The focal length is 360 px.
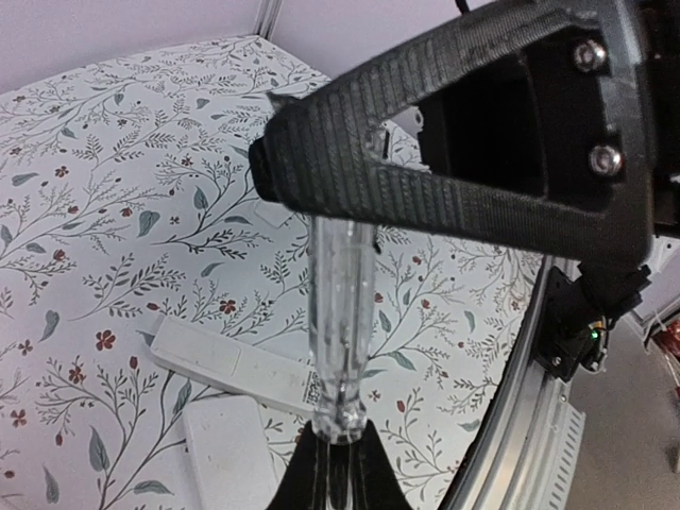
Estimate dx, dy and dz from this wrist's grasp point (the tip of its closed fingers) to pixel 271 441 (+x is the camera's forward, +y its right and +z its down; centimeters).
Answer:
(14.0, -4.8, 8.5)

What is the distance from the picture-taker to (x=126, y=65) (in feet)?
1.474

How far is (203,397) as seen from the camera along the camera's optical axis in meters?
0.236

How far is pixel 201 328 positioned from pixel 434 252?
0.282 metres

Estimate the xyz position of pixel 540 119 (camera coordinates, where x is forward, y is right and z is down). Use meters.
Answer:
(0.068, 0.045, -0.029)

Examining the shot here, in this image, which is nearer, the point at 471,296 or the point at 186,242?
the point at 186,242

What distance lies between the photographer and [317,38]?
25.85 inches

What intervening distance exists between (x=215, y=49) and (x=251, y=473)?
65.0 cm

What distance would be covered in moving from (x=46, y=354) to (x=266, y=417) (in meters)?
0.175

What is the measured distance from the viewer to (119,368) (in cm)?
22.2

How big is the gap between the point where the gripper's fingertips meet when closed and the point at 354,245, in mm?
58

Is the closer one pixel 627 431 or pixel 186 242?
pixel 186 242

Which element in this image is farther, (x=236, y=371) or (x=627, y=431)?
(x=627, y=431)

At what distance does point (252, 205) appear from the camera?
365 millimetres

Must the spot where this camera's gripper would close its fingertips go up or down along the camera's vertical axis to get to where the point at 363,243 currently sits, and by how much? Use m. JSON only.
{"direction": "up", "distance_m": 0.053}

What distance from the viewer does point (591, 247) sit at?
0.061m

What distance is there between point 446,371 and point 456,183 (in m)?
0.307

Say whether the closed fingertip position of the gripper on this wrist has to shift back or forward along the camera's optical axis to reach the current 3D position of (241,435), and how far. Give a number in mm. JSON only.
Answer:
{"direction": "forward", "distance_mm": 119}

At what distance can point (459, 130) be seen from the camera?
99 millimetres

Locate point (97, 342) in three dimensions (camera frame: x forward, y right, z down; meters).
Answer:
(0.226, -0.180, 0.069)

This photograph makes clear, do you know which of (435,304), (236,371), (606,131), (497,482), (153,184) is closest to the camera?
(606,131)

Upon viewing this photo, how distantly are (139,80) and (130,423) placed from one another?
460 millimetres

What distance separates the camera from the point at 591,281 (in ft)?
1.199

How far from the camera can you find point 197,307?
27.6 cm

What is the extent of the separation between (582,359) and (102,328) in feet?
1.776

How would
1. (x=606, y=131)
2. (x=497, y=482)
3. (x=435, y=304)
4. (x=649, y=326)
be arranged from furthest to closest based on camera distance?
(x=649, y=326) > (x=435, y=304) > (x=497, y=482) > (x=606, y=131)

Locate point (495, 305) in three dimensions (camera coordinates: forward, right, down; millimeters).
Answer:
(405, 191, 66)
